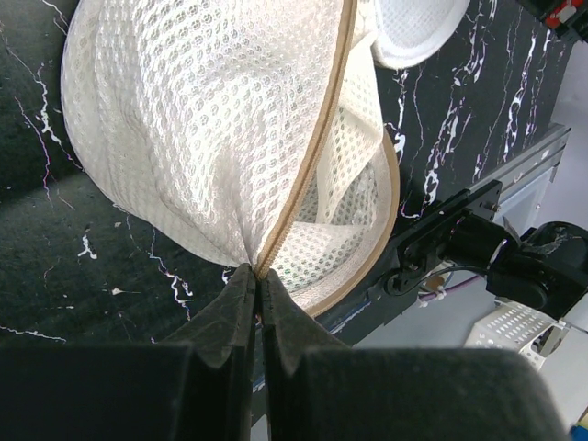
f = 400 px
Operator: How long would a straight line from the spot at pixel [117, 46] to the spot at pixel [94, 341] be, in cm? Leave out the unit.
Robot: 16.9
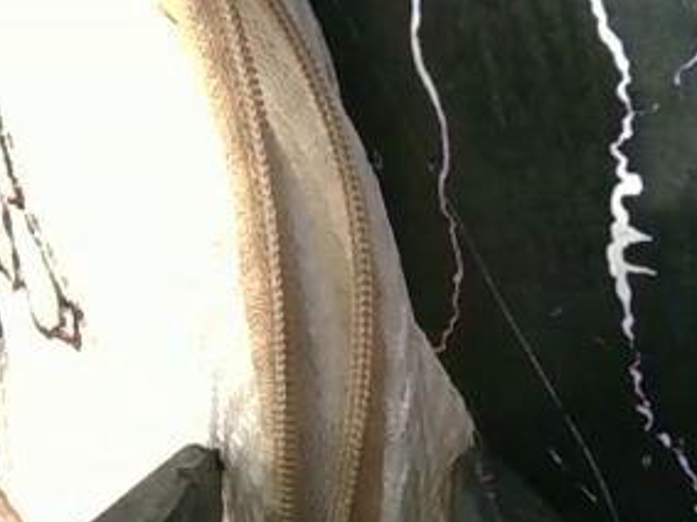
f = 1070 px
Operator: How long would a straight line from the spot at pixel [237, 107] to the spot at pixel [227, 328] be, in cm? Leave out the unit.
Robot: 2.9
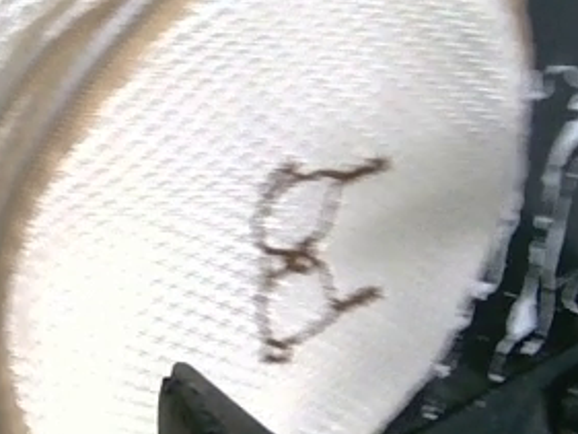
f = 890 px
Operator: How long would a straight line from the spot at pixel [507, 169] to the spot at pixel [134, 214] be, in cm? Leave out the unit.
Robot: 12.0
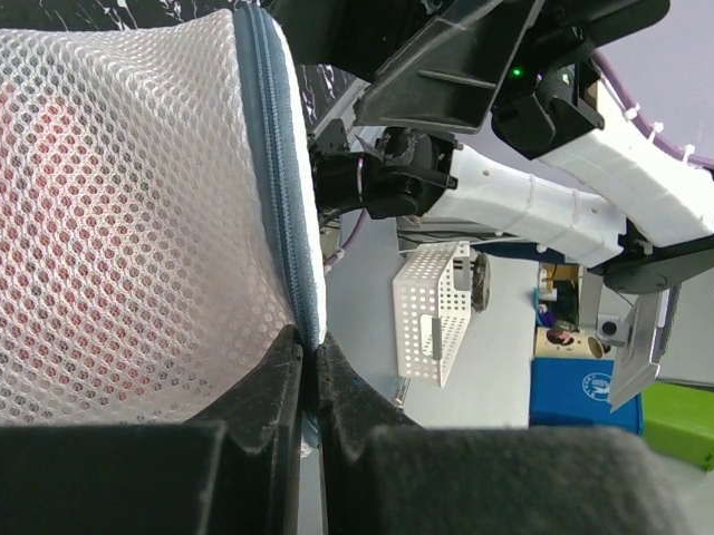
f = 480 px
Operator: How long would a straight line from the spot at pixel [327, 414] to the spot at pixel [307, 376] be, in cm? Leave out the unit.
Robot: 2.0
